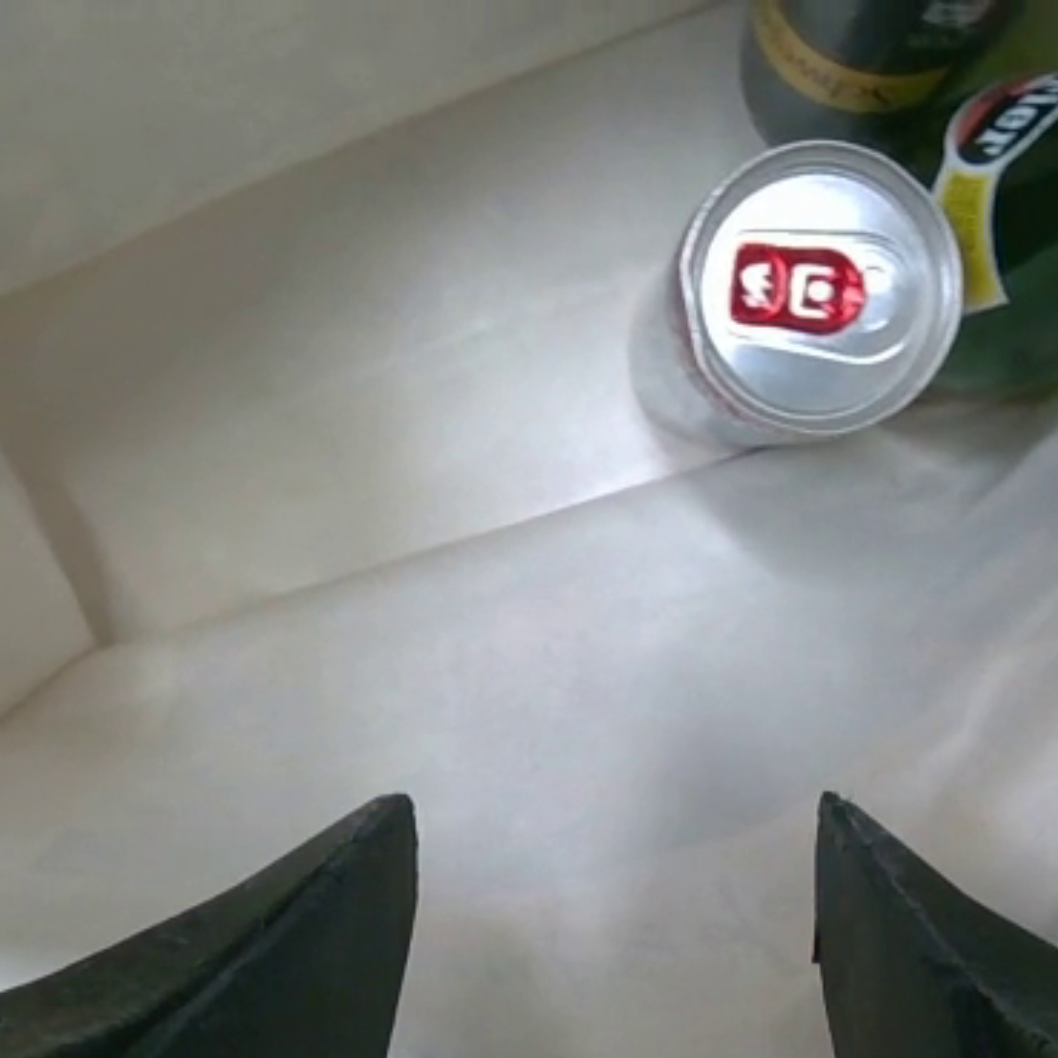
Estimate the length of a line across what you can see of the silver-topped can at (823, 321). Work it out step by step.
Actual size ≈ 5.2 cm
Edge pixels: (682, 240), (928, 381)
Size in pixels = √((928 - 682)² + (381 - 240)²) = 284 px
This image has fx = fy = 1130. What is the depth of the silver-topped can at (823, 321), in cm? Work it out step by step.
Distance = focal length · actual size / size in pixels = 1130 · 5.2 / 284 = 20.7 cm
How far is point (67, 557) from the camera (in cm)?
32.8
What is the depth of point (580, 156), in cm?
31.7
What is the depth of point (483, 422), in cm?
33.0
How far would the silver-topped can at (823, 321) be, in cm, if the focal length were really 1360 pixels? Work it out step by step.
Distance = focal length · actual size / size in pixels = 1360 · 5.2 / 284 = 24.9 cm
